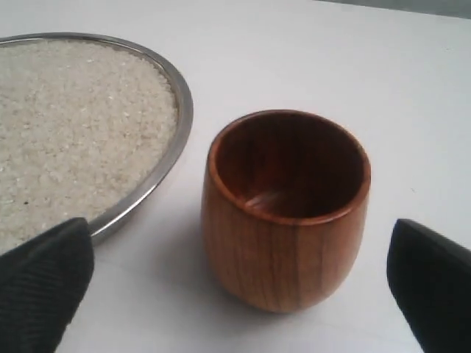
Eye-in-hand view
A gripper closing on the cup at pixel column 283, row 220 needs an opening of about 6 cm.
Seen from the camera, the cup at pixel column 283, row 220 lies at a depth of 13 cm.
